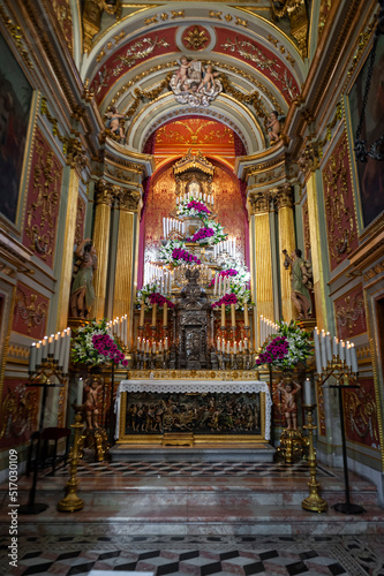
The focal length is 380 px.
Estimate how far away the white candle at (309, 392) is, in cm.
498.6
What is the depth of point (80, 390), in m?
5.195
